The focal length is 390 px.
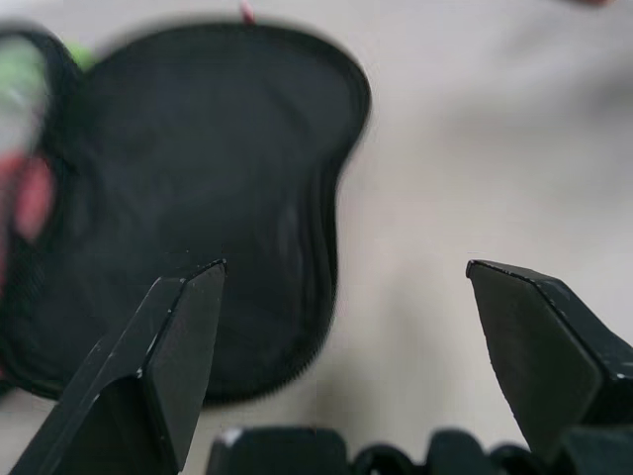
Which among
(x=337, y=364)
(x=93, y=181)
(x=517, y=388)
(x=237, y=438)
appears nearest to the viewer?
(x=237, y=438)

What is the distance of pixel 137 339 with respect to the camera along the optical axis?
63 millimetres

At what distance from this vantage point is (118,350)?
62 mm

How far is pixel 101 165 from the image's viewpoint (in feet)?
0.79

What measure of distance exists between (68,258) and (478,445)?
21.8 centimetres

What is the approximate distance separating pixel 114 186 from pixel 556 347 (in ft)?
0.78

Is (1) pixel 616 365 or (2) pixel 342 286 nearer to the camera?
(1) pixel 616 365

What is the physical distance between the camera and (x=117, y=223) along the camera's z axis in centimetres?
21.8

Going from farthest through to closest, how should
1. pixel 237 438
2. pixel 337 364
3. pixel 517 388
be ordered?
pixel 337 364, pixel 517 388, pixel 237 438

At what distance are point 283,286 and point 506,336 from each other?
0.11 meters

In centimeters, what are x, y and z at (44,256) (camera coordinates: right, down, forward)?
(-14.8, 0.9, 20.8)

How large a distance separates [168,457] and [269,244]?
0.441 ft

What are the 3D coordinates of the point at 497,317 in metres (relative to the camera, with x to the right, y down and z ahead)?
(0.041, 0.018, 0.089)

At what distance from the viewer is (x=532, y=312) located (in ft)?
0.24

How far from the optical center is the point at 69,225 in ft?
0.72

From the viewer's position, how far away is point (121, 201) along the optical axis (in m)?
0.23

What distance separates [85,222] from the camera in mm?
219

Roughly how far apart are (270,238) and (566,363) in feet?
0.49

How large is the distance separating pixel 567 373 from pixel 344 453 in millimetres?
39

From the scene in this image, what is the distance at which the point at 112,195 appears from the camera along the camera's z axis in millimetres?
229

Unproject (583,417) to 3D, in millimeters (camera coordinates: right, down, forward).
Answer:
(41, 28, 60)

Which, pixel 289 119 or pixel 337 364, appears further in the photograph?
pixel 289 119

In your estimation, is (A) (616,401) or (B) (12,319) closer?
(A) (616,401)
